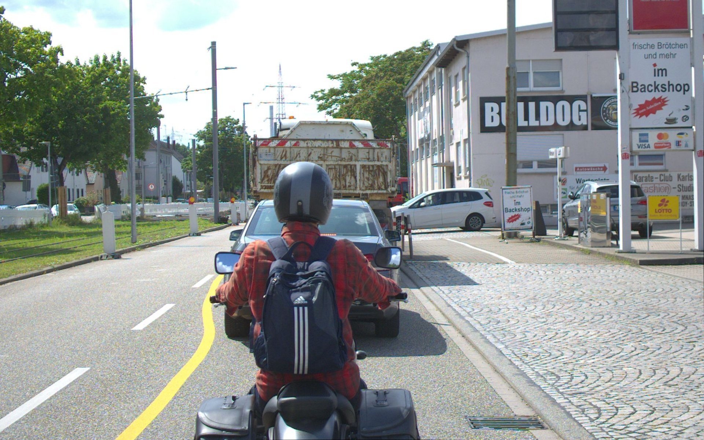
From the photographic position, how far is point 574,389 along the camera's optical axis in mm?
9792

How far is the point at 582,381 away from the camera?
10004mm

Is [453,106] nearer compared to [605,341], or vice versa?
[605,341]

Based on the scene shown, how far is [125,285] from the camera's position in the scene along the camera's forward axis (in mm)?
21112

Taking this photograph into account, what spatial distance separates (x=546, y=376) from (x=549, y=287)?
905 cm

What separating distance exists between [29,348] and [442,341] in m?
4.26

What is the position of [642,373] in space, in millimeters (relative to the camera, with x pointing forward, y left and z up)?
(10325, -2410, -1287)

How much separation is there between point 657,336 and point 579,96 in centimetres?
3790

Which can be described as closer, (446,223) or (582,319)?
(582,319)

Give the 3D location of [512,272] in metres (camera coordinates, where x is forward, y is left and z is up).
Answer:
(22.65, -2.93, -1.02)

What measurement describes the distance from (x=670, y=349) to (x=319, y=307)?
7.68 metres

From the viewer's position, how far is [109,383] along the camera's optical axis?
33.4 feet

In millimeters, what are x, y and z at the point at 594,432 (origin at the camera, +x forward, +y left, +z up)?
(7969, -1556, -1370)

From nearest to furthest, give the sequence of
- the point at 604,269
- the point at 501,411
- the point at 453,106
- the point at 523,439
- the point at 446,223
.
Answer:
1. the point at 523,439
2. the point at 501,411
3. the point at 604,269
4. the point at 446,223
5. the point at 453,106

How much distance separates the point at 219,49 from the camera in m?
69.9

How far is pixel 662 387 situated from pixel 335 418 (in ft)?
18.2

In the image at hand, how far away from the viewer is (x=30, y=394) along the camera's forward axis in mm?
9606

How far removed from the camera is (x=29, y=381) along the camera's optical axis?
10374mm

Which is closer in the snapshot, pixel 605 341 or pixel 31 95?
pixel 605 341

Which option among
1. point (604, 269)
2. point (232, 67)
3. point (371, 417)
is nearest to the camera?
point (371, 417)

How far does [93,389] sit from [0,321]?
20.6 ft

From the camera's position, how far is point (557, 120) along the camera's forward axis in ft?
163

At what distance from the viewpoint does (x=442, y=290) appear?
1932cm
